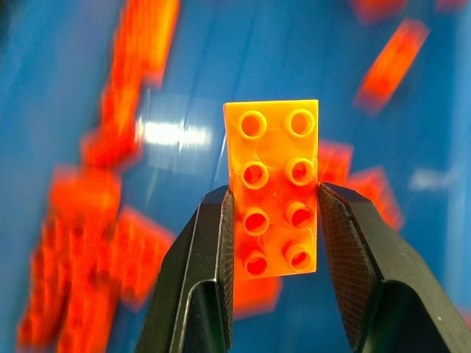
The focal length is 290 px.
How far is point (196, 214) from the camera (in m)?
0.075
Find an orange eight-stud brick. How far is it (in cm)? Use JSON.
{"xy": [271, 198], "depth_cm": 9.5}
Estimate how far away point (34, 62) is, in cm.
16.7
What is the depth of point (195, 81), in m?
0.191
